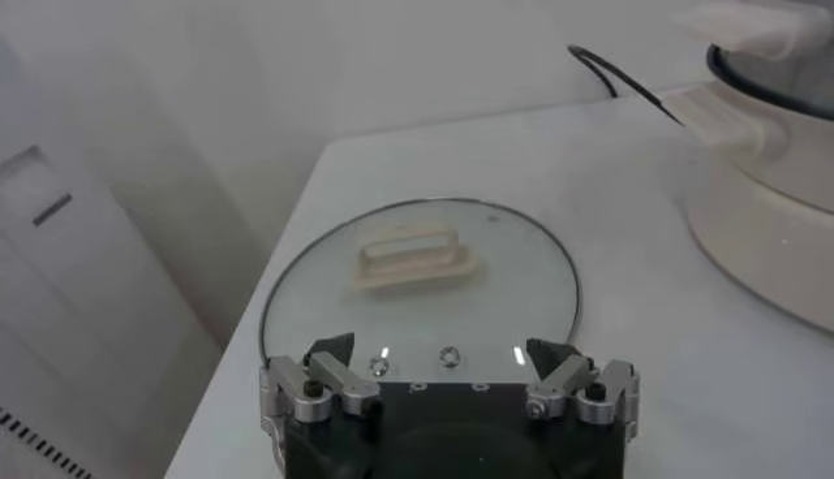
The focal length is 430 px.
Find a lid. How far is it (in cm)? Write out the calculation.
Location: (488, 283)
Opposite edges: (273, 290), (580, 290)
Size in pixels = 580 − 273 = 307 px
Physical size ≈ 28.3 cm
Depth = focal length × physical size ÷ size in pixels = 430 × 28.3 ÷ 307 = 39.6 cm
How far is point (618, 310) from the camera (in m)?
0.341
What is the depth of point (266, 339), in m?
0.369
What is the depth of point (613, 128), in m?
0.577
